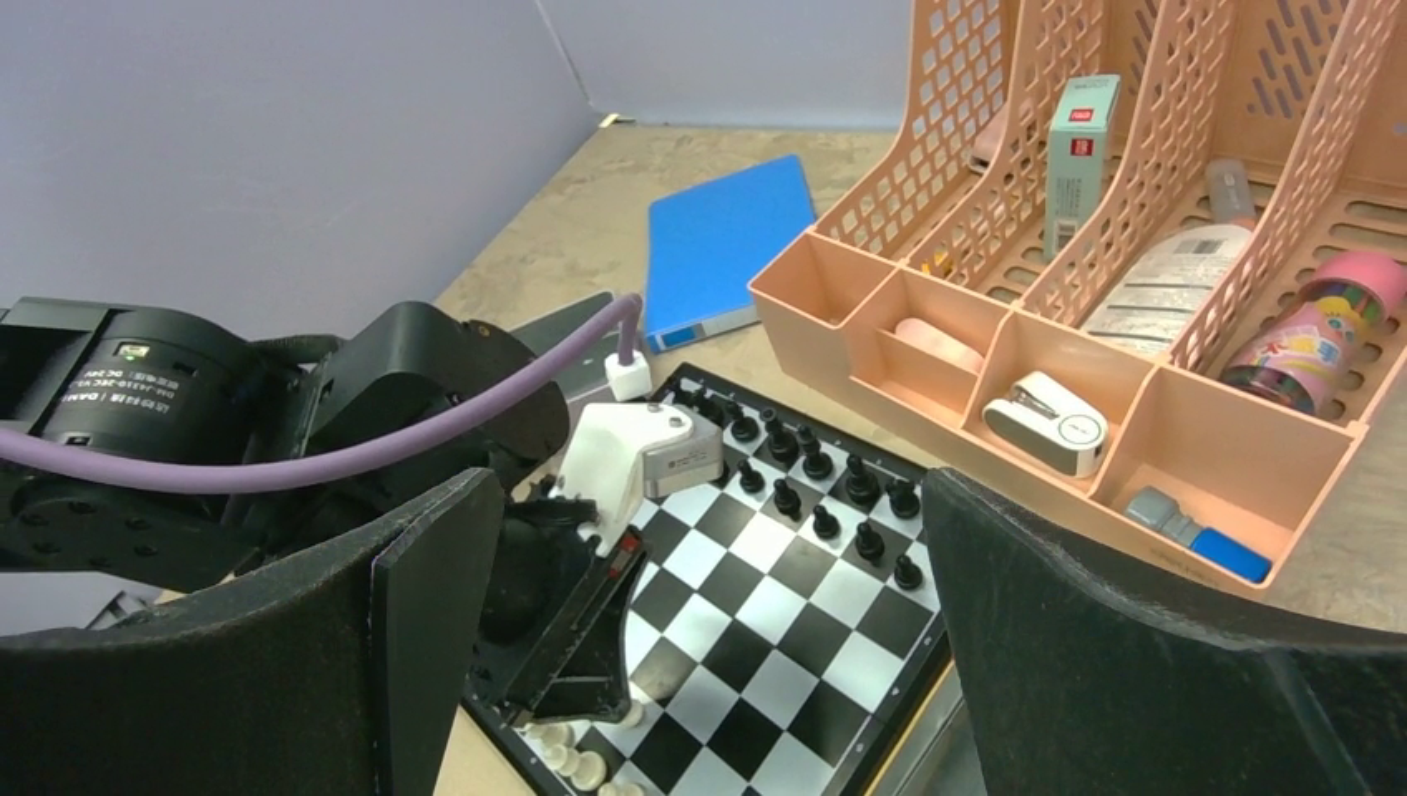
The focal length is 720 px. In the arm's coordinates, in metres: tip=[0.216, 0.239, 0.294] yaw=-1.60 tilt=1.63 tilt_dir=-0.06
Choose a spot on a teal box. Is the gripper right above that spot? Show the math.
Teal box: at (1077, 145)
Spot straight below the gripper: below the image
Gap right in the image: about 0.181 m
Gap up in the image: about 0.327 m
Image right, in the arm's axes = (cos(yaw), sin(yaw)) = (cos(-1.60), sin(-1.60)) = (-0.029, -1.000)
Image up, in the arm's axes = (-sin(yaw), cos(yaw)) = (1.000, -0.029)
Move = gap right * image right + gap up * image up = 0.181 * (-0.029, -1.000) + 0.327 * (1.000, -0.029) = (0.322, -0.190) m
Goal = tip + move = (0.216, 0.239) + (0.322, -0.190) = (0.538, 0.049) m
Length of the move = sqrt(0.322^2 + (-0.190)^2) = 0.374 m
Lined up (within 0.02 m)? 0.374 >= 0.02, so no
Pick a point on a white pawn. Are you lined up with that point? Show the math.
White pawn: at (593, 758)
Spot straight below the gripper: below the image
Gap right in the image: about -0.161 m
Gap up in the image: about 0.033 m
Image right, in the arm's axes = (cos(yaw), sin(yaw)) = (cos(-1.60), sin(-1.60)) = (-0.029, -1.000)
Image up, in the arm's axes = (-sin(yaw), cos(yaw)) = (1.000, -0.029)
Move = gap right * image right + gap up * image up = -0.161 * (-0.029, -1.000) + 0.033 * (1.000, -0.029) = (0.038, 0.160) m
Goal = tip + move = (0.216, 0.239) + (0.038, 0.160) = (0.254, 0.399) m
Length of the move = sqrt(0.038^2 + 0.160^2) = 0.164 m
Lined up (within 0.02 m)? 0.164 >= 0.02, so no
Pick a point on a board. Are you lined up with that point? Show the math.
Board: at (788, 659)
Spot straight below the gripper: below the image
Gap right in the image: about -0.050 m
Gap up in the image: about 0.076 m
Image right, in the arm's axes = (cos(yaw), sin(yaw)) = (cos(-1.60), sin(-1.60)) = (-0.029, -1.000)
Image up, in the arm's axes = (-sin(yaw), cos(yaw)) = (1.000, -0.029)
Move = gap right * image right + gap up * image up = -0.050 * (-0.029, -1.000) + 0.076 * (1.000, -0.029) = (0.077, 0.048) m
Goal = tip + move = (0.216, 0.239) + (0.077, 0.048) = (0.293, 0.287) m
Length of the move = sqrt(0.077^2 + 0.048^2) = 0.091 m
Lined up (within 0.02 m)? 0.091 >= 0.02, so no
